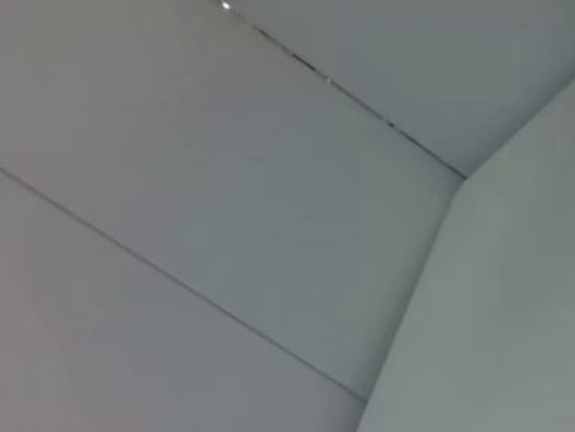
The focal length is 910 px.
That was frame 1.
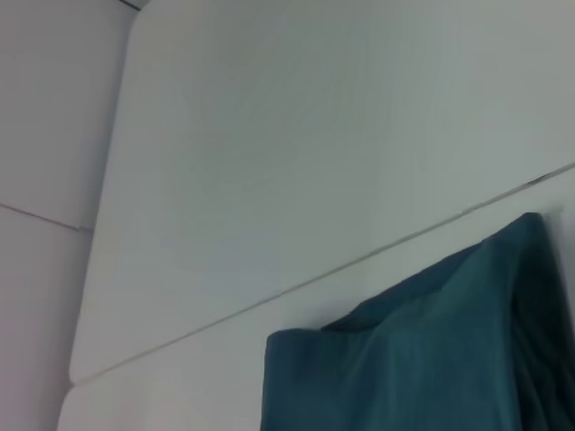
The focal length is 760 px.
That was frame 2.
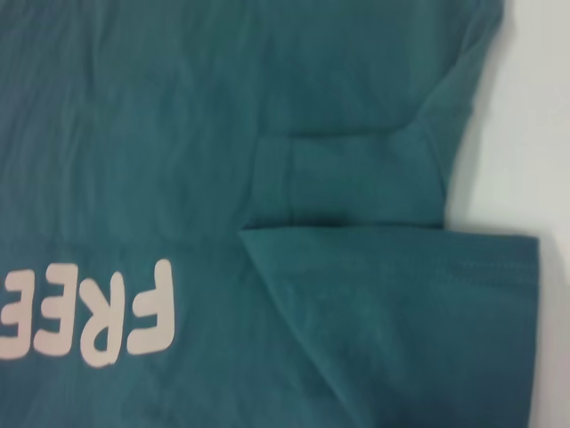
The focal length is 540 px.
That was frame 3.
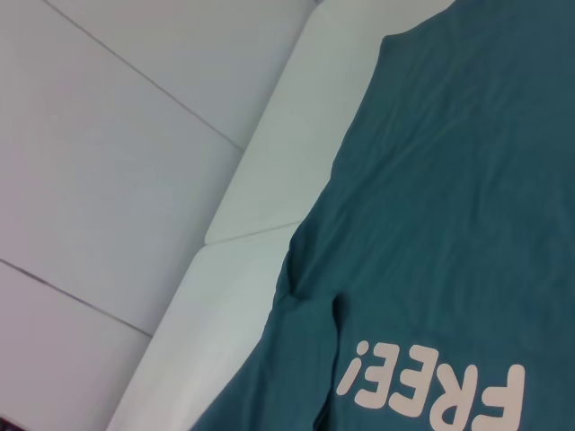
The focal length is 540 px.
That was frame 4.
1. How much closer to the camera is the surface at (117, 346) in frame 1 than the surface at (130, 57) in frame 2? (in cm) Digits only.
18.0
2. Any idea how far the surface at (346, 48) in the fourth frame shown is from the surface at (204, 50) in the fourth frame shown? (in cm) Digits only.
29.8
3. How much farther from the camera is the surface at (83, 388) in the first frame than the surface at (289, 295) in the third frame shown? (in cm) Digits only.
75.8
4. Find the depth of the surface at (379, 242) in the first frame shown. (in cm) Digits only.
124.4
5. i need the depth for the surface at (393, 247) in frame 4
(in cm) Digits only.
52.5
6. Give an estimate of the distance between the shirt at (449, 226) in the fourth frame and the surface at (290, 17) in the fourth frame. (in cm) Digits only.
85.2
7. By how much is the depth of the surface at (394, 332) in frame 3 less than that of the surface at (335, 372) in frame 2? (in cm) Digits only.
33.4
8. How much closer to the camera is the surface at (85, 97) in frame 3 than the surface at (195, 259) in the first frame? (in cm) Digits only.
75.7
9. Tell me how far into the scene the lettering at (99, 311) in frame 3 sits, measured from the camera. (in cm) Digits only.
31.2
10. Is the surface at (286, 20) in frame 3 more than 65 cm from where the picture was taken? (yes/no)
No.
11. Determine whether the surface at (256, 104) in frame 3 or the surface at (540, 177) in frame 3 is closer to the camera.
surface at (540, 177) in frame 3
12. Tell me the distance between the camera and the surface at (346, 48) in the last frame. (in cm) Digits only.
93.1
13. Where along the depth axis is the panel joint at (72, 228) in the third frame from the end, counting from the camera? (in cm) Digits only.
110.2
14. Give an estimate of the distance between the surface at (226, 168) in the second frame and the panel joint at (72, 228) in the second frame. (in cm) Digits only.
38.4
